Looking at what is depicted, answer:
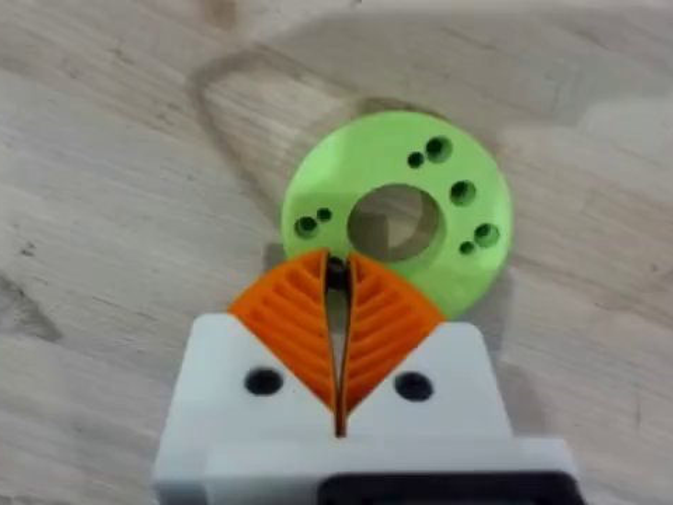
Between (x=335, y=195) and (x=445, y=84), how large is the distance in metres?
0.061

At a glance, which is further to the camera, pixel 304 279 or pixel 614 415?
pixel 614 415

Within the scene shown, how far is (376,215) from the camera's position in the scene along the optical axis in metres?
0.213

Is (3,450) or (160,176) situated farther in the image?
(3,450)

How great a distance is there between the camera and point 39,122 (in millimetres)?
206

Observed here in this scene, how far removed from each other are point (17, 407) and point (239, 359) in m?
0.171

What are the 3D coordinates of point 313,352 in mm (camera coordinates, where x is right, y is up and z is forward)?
(-7, -30, 152)

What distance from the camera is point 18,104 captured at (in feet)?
0.670

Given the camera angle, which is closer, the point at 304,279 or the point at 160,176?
the point at 304,279

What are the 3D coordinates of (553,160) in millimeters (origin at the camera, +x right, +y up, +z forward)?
(86, 37, 206)

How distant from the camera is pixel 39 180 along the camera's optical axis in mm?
213

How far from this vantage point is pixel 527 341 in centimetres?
23.1

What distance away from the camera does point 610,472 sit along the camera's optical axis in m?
0.252

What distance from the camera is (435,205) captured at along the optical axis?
21.2 centimetres

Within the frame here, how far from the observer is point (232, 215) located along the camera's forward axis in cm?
21.6

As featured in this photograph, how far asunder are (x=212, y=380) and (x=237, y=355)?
0.037 feet

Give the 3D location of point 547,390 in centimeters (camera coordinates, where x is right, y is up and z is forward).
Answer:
(9.7, -6.3, 23.9)

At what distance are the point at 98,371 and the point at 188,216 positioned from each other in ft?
0.296

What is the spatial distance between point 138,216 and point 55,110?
5.3 centimetres

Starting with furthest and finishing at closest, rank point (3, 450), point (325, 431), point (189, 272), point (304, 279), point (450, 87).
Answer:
point (3, 450)
point (189, 272)
point (450, 87)
point (304, 279)
point (325, 431)

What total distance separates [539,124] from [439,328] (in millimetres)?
96

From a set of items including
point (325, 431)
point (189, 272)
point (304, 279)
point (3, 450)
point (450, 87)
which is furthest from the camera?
point (3, 450)

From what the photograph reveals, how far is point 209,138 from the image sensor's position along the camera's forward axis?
20.6cm
